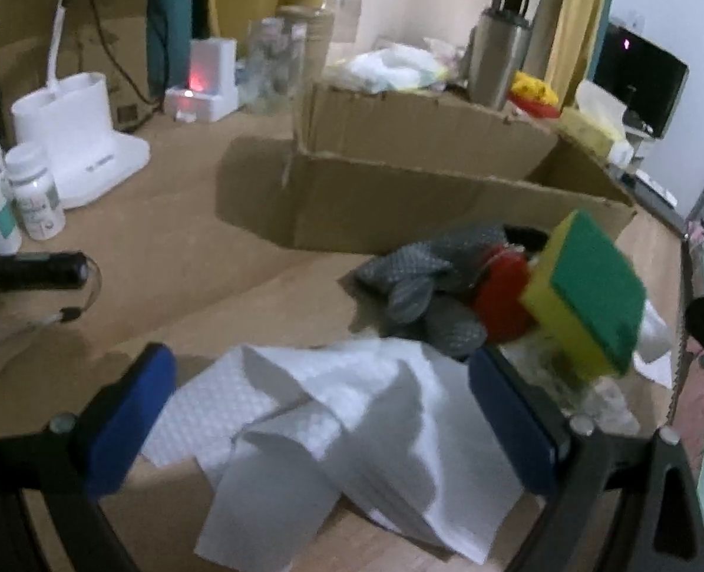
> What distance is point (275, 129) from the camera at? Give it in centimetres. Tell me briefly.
Seen from the camera, point (275, 129) lies at a depth of 33.0 centimetres.
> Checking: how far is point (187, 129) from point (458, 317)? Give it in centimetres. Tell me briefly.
The 3D distance between point (187, 129) and point (458, 317) comes to 30.3 centimetres.
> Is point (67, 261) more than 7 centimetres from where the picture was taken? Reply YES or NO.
YES
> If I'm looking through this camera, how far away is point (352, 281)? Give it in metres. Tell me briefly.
From where the picture was taken, point (352, 281) is about 0.208 metres away.
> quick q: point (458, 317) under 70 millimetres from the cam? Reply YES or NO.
NO
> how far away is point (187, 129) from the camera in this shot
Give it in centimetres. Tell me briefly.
The estimated depth of point (187, 129) from the camera is 30.4 centimetres.
